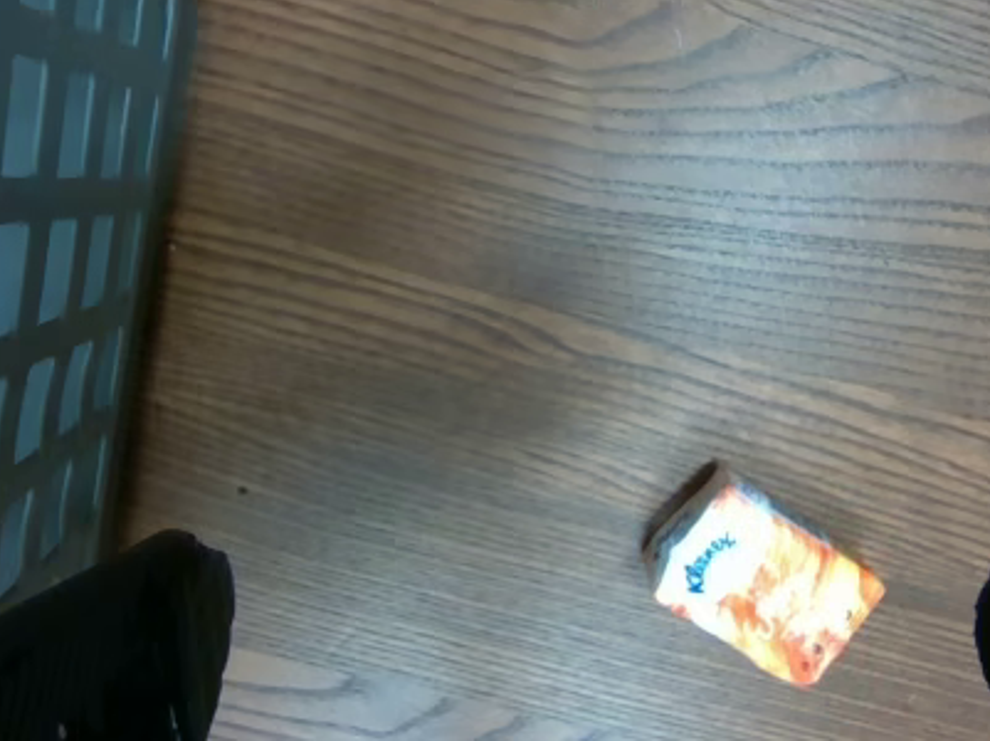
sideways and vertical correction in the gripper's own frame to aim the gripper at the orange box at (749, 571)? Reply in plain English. Move 0.056 metres right and 0.147 metres down.
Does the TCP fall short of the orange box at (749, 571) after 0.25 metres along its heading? No.
